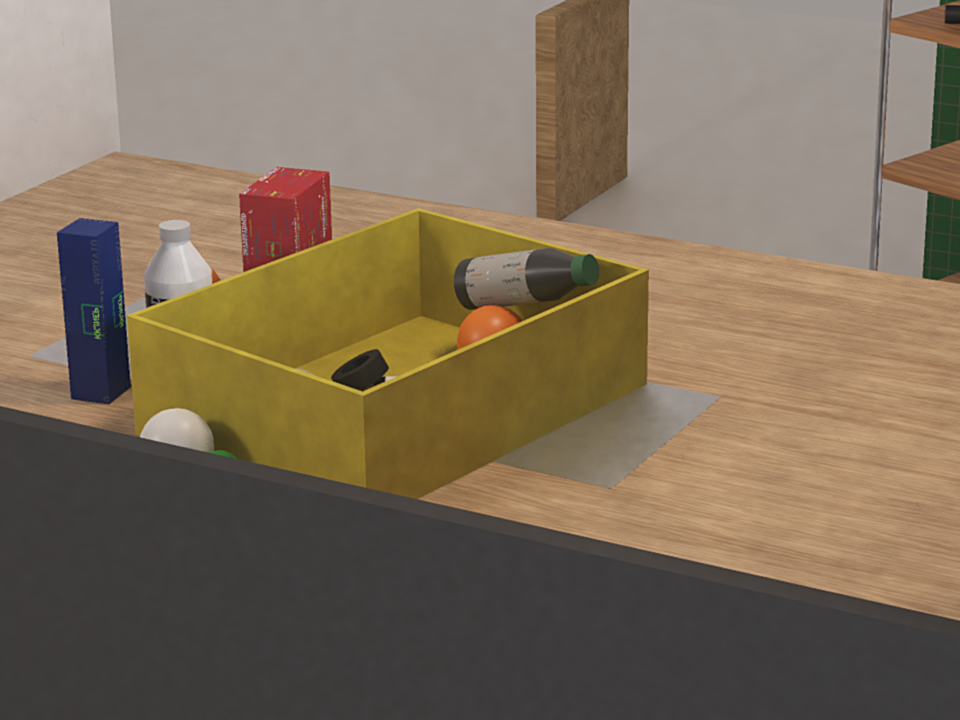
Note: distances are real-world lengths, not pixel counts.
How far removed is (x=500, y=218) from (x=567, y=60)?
222.9cm

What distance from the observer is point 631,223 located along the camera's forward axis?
501.2cm

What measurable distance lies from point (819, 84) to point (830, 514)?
4.16m

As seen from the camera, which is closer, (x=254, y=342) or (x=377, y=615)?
(x=377, y=615)

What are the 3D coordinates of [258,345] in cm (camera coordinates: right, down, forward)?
(-21.7, -1.4, 226.5)

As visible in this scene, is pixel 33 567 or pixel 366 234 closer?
pixel 33 567

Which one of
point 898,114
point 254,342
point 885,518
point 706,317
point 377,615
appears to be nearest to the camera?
point 377,615

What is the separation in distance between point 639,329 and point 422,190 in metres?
3.04

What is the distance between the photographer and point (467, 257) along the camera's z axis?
7.788ft

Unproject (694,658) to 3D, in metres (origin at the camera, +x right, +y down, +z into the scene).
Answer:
(0.135, 0.187, 1.450)

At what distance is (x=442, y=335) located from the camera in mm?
2391

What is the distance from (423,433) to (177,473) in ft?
1.47

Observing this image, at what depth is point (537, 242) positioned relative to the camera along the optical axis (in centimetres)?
230.3

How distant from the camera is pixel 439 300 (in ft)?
7.94

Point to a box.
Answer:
[94,310]

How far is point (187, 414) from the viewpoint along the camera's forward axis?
80.93 inches

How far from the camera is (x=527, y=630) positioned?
4.939 ft

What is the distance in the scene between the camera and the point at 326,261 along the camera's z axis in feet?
7.58
